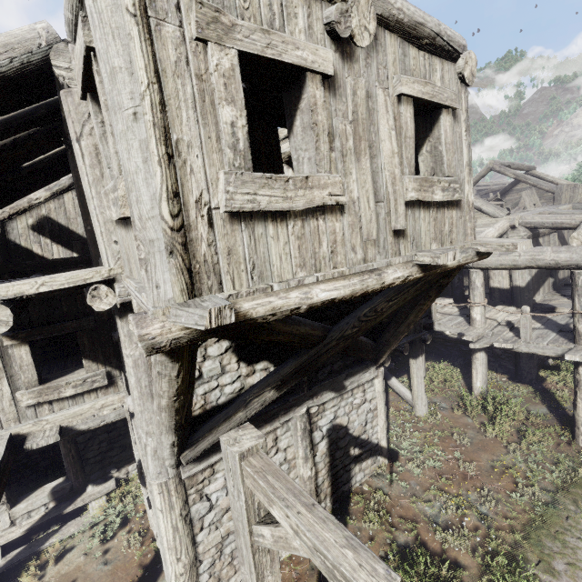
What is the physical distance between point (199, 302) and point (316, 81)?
2.33 m

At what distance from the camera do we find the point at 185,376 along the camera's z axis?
272 cm

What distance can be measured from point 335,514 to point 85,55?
8435 millimetres

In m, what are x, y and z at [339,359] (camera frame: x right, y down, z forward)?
(1.06, 1.49, 6.32)

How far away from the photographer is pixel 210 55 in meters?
2.17

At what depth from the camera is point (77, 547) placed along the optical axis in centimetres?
703

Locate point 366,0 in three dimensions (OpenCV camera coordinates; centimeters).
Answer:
(76, -293, 293)

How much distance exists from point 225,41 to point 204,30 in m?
0.17

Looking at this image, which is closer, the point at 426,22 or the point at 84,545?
the point at 426,22

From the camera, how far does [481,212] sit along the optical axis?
1045cm

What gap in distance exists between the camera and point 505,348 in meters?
8.29

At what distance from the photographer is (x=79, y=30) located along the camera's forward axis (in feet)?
7.67

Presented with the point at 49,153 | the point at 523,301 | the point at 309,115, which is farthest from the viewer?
the point at 523,301

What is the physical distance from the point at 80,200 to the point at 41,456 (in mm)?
9148

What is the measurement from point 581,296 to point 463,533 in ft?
19.5

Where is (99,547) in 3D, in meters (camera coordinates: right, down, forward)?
(-4.52, 6.07, 6.88)

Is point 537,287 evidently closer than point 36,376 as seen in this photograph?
No

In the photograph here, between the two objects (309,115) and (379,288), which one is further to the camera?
(379,288)

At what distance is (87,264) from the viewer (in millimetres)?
7309

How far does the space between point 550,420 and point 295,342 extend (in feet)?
29.3

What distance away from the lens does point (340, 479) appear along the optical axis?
6.62m

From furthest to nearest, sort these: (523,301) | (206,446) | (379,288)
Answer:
(523,301)
(206,446)
(379,288)

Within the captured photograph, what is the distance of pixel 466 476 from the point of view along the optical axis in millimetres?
6895
